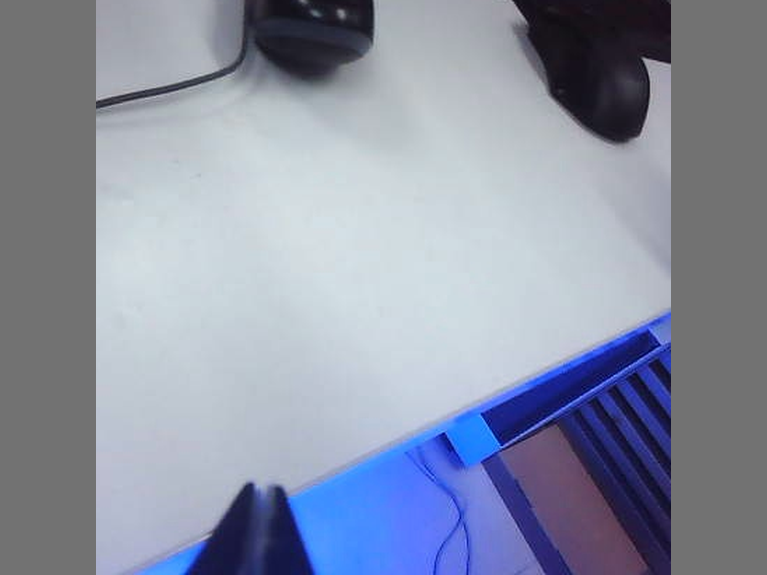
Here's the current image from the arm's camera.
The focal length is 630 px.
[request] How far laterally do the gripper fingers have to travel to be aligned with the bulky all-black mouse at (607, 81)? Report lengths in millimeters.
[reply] Right 180 millimeters.
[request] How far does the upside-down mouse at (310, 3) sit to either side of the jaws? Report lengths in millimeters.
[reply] Right 1 millimeter.
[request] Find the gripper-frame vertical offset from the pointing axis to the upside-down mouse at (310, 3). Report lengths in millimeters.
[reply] Up 37 millimeters.
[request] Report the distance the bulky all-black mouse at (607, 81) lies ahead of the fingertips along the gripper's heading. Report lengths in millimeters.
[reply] 328 millimeters.
